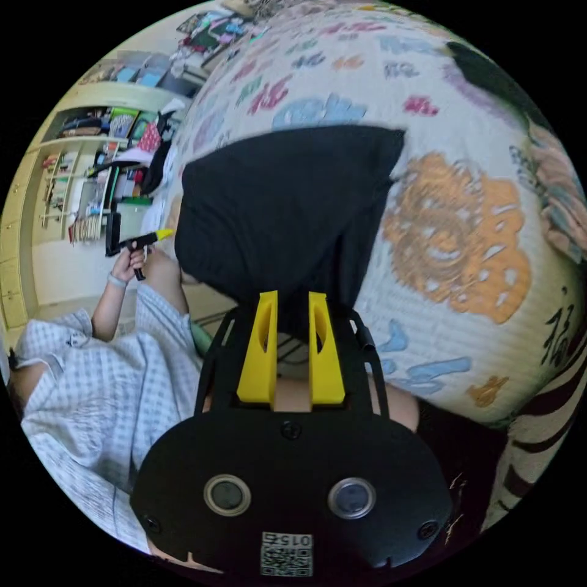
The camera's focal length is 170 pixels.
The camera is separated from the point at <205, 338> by 43.9 centimetres.
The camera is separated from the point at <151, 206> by 59.7 centimetres.
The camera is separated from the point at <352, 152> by 16.2 centimetres.
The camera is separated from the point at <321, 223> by 19.4 centimetres.
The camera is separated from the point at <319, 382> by 6.4 centimetres.
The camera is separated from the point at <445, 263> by 13.4 centimetres.
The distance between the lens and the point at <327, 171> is 18.2 centimetres.
